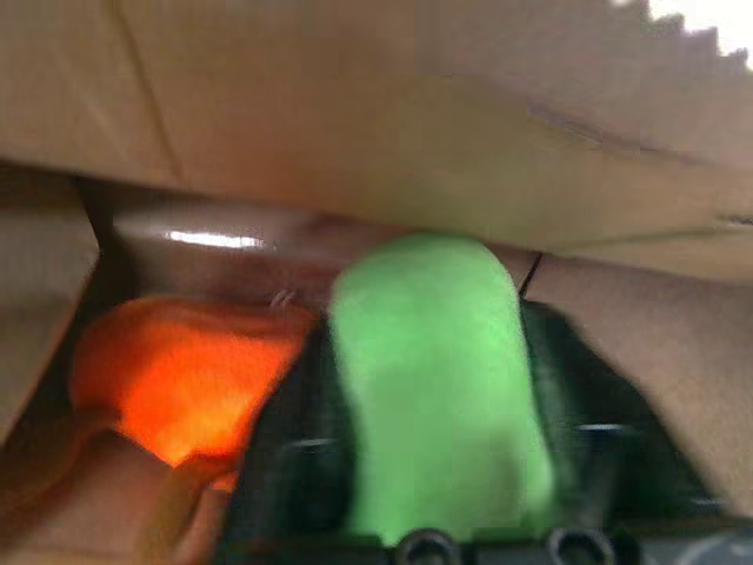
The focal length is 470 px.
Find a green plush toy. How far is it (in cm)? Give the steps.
Location: (432, 358)
Endpoints: (346, 396), (530, 381)
Apparent size = sqrt((530 - 346)^2 + (396 - 381)^2) = 185 px
Physical size: about 2.9 cm
Distance = focal length * physical size / apparent size = 470 * 2.9 / 185 = 7.4 cm
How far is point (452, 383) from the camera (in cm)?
7.0
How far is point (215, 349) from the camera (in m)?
0.141
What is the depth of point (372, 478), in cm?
6.8
